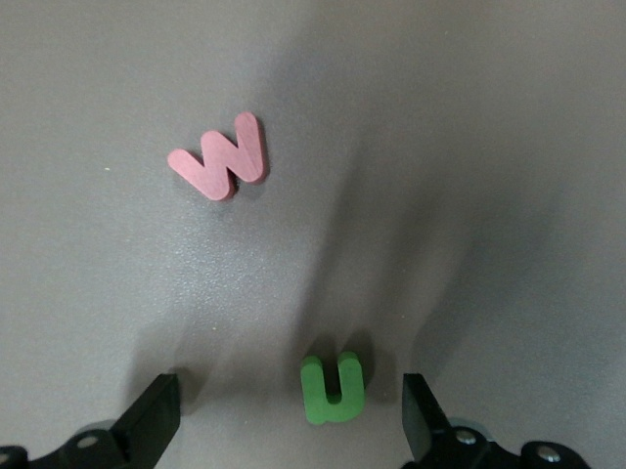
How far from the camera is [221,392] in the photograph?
0.15 meters

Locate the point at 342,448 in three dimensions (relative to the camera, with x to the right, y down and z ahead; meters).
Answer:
(0.011, 0.083, 0.149)

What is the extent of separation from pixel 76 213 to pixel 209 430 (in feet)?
0.32

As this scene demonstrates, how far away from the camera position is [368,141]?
144 mm

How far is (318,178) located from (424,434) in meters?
0.10

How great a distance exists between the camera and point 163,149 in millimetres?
143

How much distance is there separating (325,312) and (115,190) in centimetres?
9.2

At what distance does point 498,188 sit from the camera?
146 mm

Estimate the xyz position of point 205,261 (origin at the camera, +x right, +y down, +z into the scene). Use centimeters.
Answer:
(-4.2, 0.9, 14.5)

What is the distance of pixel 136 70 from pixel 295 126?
63 mm

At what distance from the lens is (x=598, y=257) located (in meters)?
0.15

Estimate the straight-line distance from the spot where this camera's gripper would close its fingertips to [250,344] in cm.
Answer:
3.1

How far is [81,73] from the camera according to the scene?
0.14m

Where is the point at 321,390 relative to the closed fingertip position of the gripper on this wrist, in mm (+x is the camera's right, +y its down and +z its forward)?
(12, -6, -23)

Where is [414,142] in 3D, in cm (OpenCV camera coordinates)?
(3.8, -3.7, 14.5)

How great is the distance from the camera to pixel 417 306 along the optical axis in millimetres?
148

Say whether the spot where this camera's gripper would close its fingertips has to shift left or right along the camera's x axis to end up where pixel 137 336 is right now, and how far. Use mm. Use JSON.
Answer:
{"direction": "left", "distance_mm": 59}

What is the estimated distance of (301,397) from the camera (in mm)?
148

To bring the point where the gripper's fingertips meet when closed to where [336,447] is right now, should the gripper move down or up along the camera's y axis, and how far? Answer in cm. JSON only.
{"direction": "down", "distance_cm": 2.0}

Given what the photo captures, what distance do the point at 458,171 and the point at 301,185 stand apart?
6.0 cm

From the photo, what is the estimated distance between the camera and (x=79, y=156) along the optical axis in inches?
5.60

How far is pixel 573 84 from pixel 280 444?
181 mm
